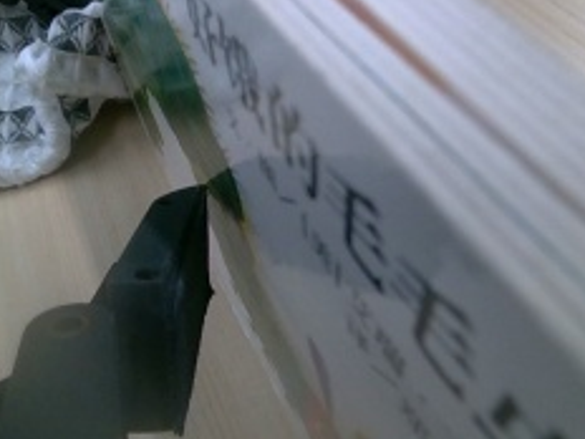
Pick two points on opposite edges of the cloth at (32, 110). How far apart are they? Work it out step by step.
Physical size ~ 6.3 cm
Edge pixels: (32, 16), (32, 180)
Size in pixels = 180 - 16 = 164 px
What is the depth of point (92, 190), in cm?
19.8
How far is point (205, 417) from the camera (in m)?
0.145
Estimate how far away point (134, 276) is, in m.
0.081
